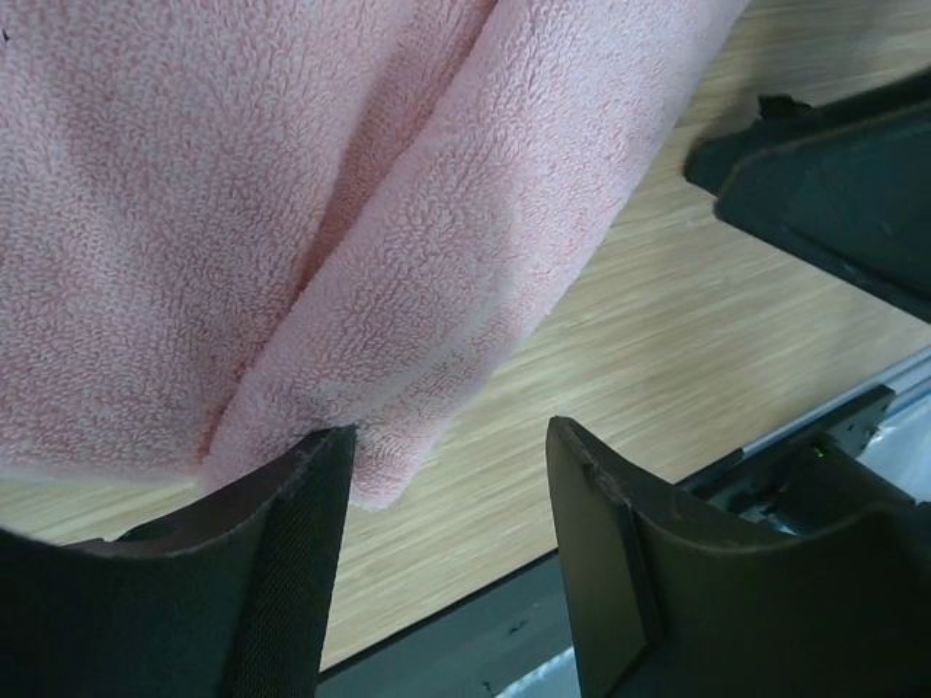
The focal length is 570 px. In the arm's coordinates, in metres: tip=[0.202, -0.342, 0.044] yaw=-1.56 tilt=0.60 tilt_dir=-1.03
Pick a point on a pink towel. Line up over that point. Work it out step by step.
Pink towel: at (288, 217)
Going straight down, the gripper lands at: (432, 397)
Error right in the picture ≈ -0.027 m
Error up in the picture ≈ 0.051 m
Picture right, in the arm's axes = (cos(yaw), sin(yaw)) = (cos(-1.56), sin(-1.56)) = (0.011, -1.000)
Picture up, in the arm's axes = (-sin(yaw), cos(yaw)) = (1.000, 0.011)
Move = error right * picture right + error up * picture up = -0.027 * (0.011, -1.000) + 0.051 * (1.000, 0.011) = (0.051, 0.028) m
New position = tip + move = (0.202, -0.342) + (0.051, 0.028) = (0.253, -0.314) m
Length of the move = sqrt(0.051^2 + 0.028^2) = 0.058 m
Lined up before the move (within 0.02 m)? 0.058 >= 0.02, so no
